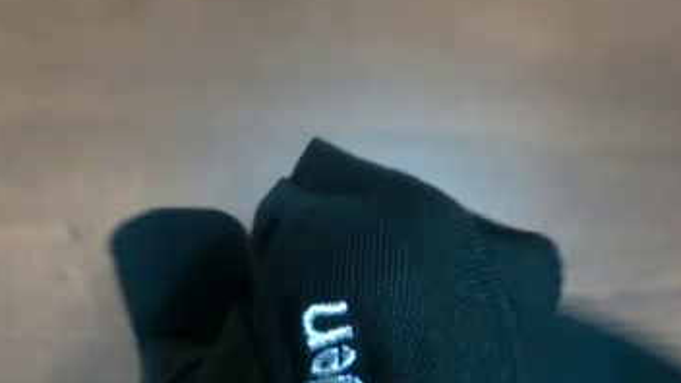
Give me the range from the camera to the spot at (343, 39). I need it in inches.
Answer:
Approximately 20.6 in
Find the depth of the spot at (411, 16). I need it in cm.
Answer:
Approximately 53.5 cm
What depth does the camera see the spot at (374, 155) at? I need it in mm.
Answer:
Approximately 501 mm
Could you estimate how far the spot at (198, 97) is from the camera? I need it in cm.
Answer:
Approximately 49.4 cm
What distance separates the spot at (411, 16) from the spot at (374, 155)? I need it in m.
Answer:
Approximately 0.127 m
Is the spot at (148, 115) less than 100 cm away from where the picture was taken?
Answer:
Yep
